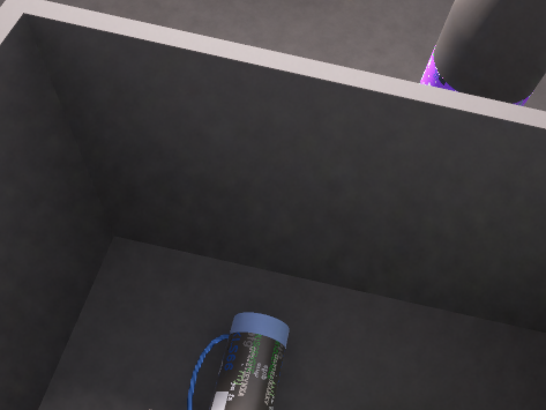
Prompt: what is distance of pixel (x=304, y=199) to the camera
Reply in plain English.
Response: In camera coordinates, pixel (x=304, y=199) has a depth of 33.4 centimetres.

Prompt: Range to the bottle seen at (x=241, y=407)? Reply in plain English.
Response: From where the picture was taken, the bottle seen at (x=241, y=407) is about 32.6 centimetres away.

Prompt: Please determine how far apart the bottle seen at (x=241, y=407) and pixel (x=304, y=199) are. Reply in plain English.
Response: The segment joining the bottle seen at (x=241, y=407) and pixel (x=304, y=199) has a length of 14.0 centimetres.

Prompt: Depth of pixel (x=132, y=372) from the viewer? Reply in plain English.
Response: In camera coordinates, pixel (x=132, y=372) has a depth of 37.8 centimetres.

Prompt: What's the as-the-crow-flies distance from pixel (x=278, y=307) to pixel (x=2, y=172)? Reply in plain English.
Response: The distance from pixel (x=278, y=307) to pixel (x=2, y=172) is 22.6 centimetres.

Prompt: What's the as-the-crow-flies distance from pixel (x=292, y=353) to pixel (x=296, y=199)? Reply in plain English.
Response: The straight-line distance between pixel (x=292, y=353) and pixel (x=296, y=199) is 13.3 centimetres.

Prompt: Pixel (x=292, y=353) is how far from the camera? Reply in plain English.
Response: The distance from the camera to pixel (x=292, y=353) is 39.3 centimetres.

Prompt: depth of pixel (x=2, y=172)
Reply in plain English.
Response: In this image, the depth of pixel (x=2, y=172) is roughly 26.6 centimetres.

